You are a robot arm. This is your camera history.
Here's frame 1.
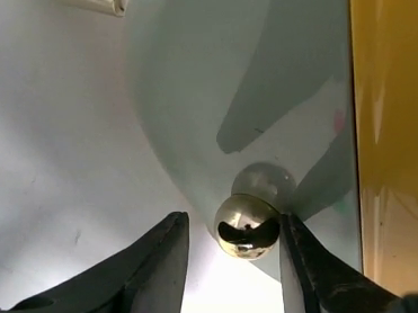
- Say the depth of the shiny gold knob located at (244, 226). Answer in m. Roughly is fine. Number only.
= 0.14
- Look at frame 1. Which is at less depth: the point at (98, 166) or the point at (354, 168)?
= point at (354, 168)
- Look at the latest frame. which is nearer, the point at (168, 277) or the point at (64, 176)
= point at (168, 277)
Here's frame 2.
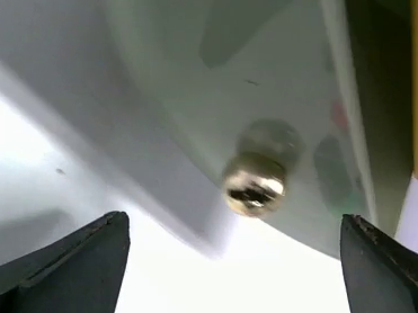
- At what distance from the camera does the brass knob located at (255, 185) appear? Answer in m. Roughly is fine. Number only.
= 0.14
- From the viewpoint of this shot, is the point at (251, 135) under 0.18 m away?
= Yes
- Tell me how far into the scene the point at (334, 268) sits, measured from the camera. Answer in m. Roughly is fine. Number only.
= 0.51
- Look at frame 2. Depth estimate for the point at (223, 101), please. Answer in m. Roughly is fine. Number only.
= 0.13
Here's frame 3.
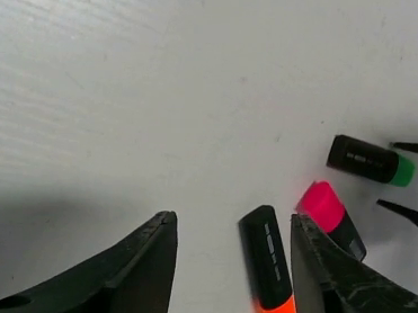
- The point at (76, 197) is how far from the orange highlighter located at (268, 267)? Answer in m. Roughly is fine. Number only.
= 0.14
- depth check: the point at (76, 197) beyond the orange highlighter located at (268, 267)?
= No
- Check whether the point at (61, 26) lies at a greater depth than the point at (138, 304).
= Yes
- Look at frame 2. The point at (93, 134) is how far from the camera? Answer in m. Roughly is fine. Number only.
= 0.17
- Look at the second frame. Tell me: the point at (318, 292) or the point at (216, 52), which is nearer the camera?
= point at (216, 52)
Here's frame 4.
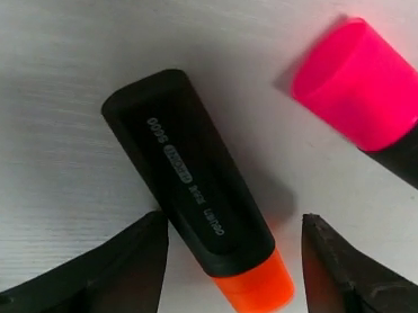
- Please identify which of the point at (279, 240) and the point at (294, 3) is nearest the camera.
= point at (294, 3)
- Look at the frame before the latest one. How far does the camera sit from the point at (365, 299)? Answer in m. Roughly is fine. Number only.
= 0.07
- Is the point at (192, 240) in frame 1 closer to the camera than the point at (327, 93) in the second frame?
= No
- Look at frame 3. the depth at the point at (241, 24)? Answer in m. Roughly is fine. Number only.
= 0.24
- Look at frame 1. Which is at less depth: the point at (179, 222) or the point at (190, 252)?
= point at (179, 222)
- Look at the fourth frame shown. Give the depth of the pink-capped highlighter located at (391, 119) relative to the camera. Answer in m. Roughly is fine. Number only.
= 0.12
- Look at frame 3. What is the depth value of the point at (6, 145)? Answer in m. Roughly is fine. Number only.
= 0.19
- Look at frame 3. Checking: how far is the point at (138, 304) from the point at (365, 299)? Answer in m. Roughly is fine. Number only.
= 0.05
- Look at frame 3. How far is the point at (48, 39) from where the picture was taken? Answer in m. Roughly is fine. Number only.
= 0.18
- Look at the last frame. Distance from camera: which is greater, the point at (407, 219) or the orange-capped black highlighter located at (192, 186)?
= point at (407, 219)
